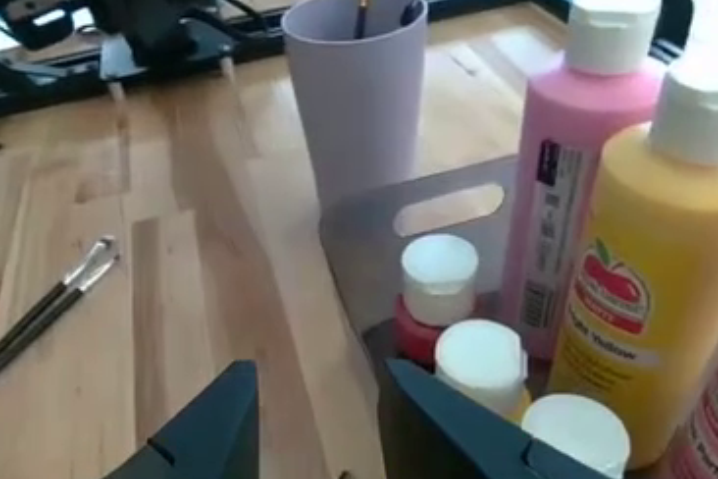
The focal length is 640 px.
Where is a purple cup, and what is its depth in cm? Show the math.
Pixel: (358, 77)
Edge pixels: (298, 105), (421, 82)
Span in pixels = sqrt((421 - 298)^2 + (105 - 82)^2) = 125 px
Actual span: about 6.8 cm
Distance from the camera = focal length * actual span / span in pixels = 640 * 6.8 / 125 = 34.8 cm
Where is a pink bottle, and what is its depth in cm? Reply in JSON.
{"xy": [593, 95], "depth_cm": 21.8}
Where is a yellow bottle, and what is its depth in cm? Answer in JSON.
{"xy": [697, 181], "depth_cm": 17.5}
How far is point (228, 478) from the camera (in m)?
0.067
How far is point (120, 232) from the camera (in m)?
0.440
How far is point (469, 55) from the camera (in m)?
0.559
